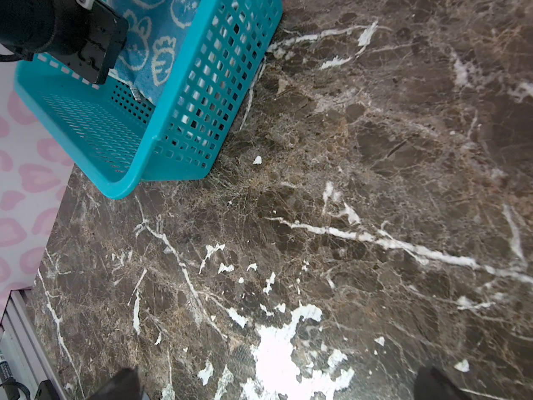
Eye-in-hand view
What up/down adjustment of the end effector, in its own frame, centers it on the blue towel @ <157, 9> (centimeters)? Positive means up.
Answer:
13.6
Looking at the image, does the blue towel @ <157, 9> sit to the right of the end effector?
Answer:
No
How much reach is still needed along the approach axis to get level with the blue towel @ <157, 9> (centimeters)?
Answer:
28.4
